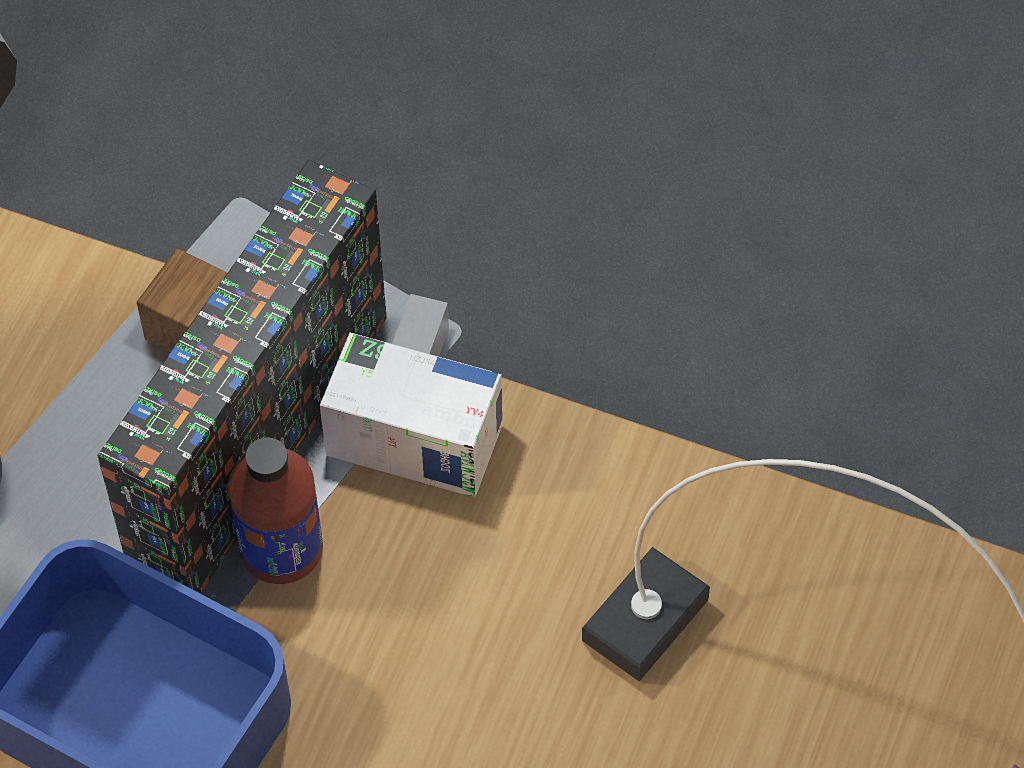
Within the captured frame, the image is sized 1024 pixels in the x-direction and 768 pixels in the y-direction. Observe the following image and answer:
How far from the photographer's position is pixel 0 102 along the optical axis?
74.13 inches

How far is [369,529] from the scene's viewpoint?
2257mm

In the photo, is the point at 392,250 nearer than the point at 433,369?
No

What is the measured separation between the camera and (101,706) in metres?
2.179

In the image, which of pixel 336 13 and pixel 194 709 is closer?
pixel 194 709

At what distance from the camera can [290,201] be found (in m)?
2.189

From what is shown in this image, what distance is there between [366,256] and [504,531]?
0.235 metres

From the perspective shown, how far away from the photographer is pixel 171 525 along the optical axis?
2117mm

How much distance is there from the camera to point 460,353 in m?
3.312

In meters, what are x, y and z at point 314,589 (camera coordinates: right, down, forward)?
(-0.150, 0.156, 2.231)

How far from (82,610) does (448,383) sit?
324 mm

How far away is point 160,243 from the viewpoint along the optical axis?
3391 millimetres

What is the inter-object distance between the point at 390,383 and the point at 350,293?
0.252 ft

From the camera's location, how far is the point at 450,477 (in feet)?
7.390

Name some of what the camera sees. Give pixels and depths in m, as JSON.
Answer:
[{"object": "bottle", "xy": [275, 513], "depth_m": 2.143}]

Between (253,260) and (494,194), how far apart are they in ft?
4.187

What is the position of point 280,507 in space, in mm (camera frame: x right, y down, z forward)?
(-168, 90, 2142)
